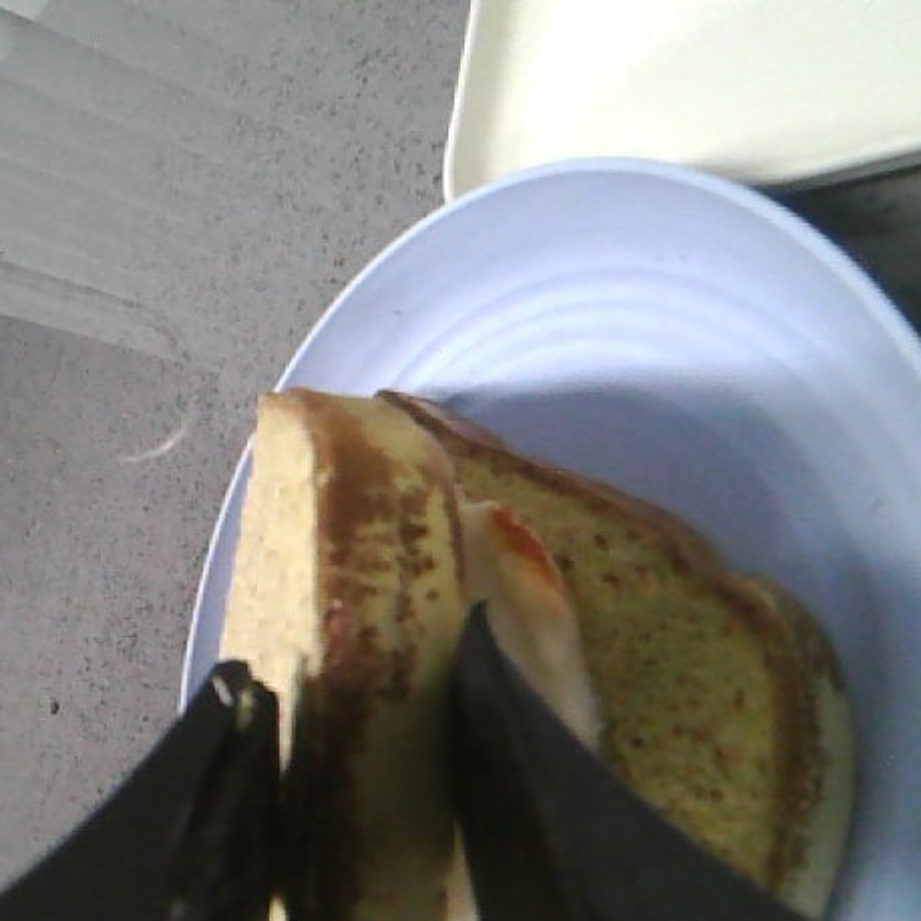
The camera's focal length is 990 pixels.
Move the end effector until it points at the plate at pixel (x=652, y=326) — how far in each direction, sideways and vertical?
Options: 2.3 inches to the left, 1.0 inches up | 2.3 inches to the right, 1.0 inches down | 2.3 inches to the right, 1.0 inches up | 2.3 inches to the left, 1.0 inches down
2.3 inches to the right, 1.0 inches up
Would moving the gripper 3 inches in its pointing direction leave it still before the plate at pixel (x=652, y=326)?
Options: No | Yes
Yes
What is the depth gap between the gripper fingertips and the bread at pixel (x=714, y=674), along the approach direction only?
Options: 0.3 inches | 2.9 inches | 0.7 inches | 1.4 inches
1.4 inches
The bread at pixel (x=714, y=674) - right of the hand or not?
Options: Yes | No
Yes
